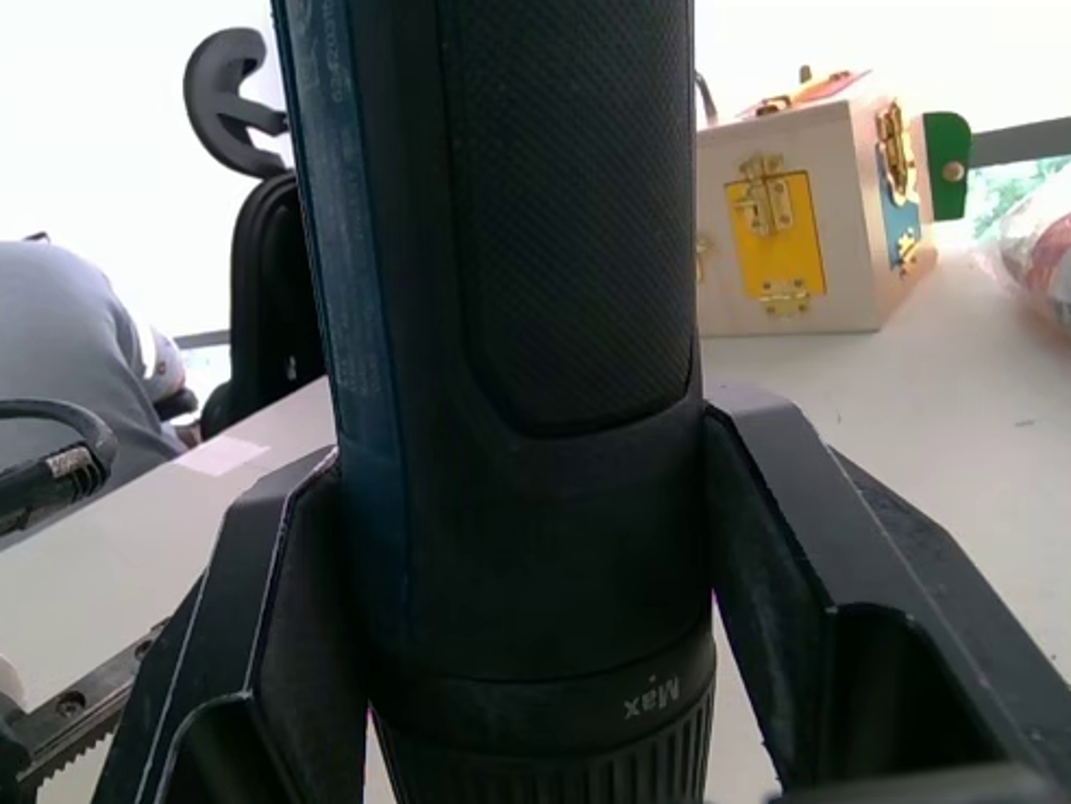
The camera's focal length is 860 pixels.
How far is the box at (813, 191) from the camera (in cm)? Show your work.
True size ≈ 13.8 cm
Endpoints: (810, 102), (818, 332)
Size in the image = √((818 − 810)² + (332 − 102)²) = 230 px
Depth = focal length × true size / size in the image = 860 × 13.8 / 230 = 51.6 cm
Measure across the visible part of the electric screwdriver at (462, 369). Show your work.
True size ≈ 3.3 cm
Endpoints: (329, 374), (697, 362)
Size in the image = √((697 − 329)² + (374 − 362)²) = 368 px
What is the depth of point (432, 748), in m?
0.085
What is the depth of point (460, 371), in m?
0.070
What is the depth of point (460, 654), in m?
0.079
